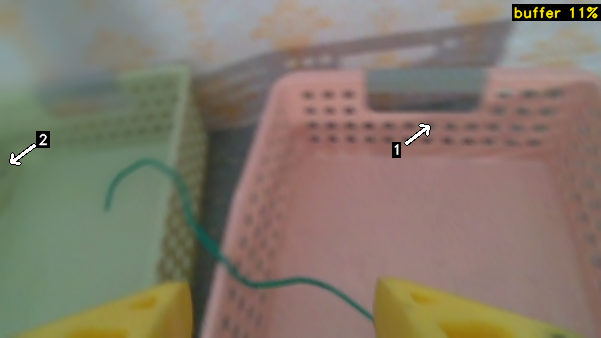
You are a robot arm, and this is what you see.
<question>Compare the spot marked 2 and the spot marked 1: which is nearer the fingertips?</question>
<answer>the spot marked 1</answer>
